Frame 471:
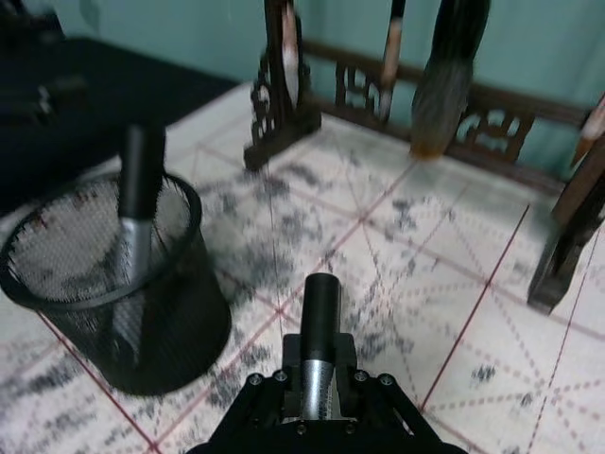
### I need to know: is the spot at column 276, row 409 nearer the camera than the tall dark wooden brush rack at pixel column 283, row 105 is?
Yes

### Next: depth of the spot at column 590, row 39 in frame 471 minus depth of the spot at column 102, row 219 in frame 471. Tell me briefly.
Something like 43 millimeters.

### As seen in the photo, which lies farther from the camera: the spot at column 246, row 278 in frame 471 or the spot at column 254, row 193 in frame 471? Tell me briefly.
My answer is the spot at column 254, row 193 in frame 471.

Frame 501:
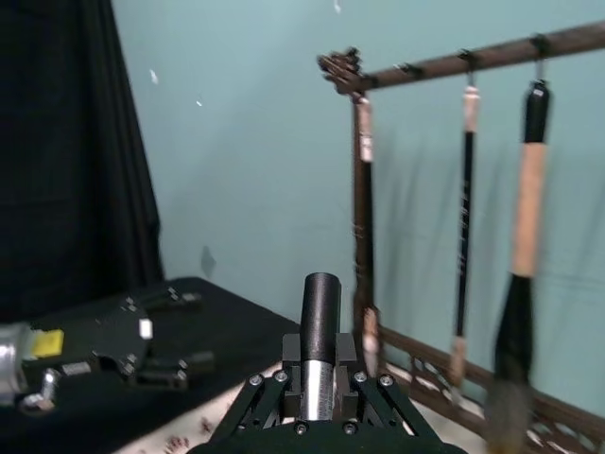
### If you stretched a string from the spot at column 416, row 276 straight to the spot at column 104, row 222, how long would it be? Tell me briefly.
Best guess: 791 millimeters.

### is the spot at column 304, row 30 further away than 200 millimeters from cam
Yes

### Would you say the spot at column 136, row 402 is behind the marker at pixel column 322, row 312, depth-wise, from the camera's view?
Yes

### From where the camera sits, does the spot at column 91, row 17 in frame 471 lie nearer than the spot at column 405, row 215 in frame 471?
No

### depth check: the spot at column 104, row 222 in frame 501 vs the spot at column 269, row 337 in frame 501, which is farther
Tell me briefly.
Probably the spot at column 104, row 222 in frame 501.

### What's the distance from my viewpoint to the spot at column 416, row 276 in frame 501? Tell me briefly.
About 439 millimeters from the camera.

